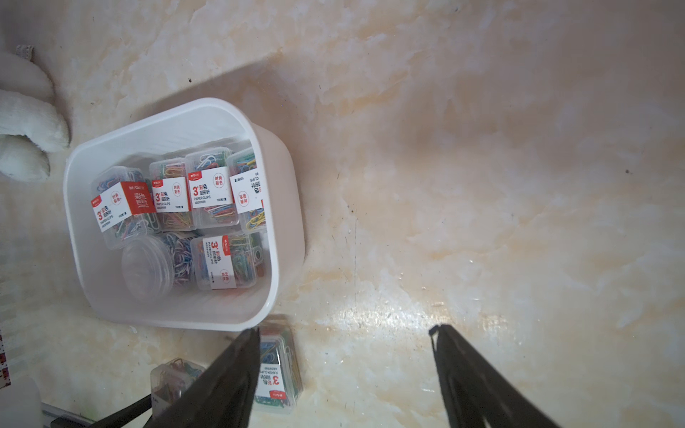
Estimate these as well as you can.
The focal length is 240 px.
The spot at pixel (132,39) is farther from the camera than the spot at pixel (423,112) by 9.7 cm.
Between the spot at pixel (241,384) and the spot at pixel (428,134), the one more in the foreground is the spot at pixel (241,384).
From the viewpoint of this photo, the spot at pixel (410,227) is 20.2 cm away.
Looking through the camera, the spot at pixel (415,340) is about 20.8 cm away.
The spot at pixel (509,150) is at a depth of 17.5 cm.
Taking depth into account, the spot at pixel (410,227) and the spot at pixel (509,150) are 8.9 cm apart.
